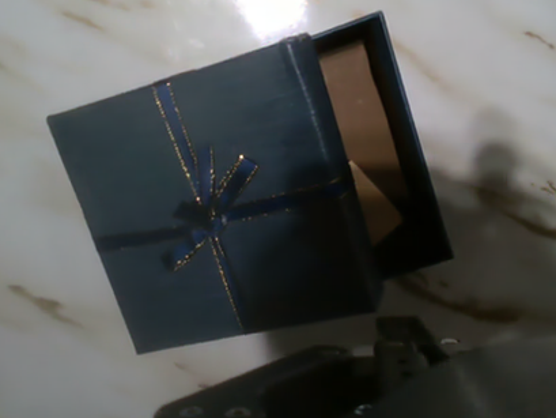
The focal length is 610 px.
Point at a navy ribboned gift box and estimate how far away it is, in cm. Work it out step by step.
Location: (256, 232)
Edges: (214, 65), (298, 323)
Span in the image = √((298 − 214)² + (323 − 65)²) = 271 px
Real span ≈ 14.6 cm
Distance from the camera = focal length × real span ÷ span in the image = 610 × 14.6 ÷ 271 = 32.9 cm
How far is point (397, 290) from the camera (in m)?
0.434
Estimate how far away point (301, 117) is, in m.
0.309
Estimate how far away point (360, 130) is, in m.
0.408
